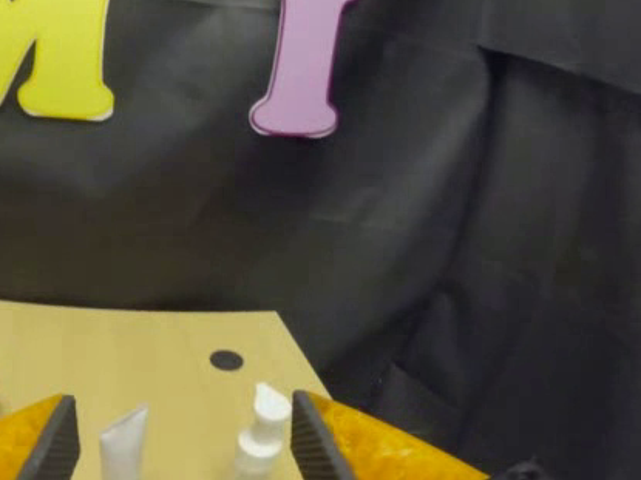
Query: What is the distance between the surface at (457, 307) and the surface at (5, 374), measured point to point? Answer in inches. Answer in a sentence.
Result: Measured point to point, the surface at (457, 307) and the surface at (5, 374) are 33.2 in apart.
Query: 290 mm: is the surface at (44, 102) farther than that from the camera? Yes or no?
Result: Yes
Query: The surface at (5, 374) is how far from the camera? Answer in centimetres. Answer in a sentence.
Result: Looking through the camera, the surface at (5, 374) is about 58.7 cm away.
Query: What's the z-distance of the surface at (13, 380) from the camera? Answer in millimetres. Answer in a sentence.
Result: Along the camera's viewing axis, the surface at (13, 380) is 584 mm out.
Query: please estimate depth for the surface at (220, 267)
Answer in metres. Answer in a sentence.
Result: From the lens, the surface at (220, 267) is about 0.863 m away.
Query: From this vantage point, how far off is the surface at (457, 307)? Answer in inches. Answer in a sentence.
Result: From where the picture was taken, the surface at (457, 307) is about 40.2 in away.
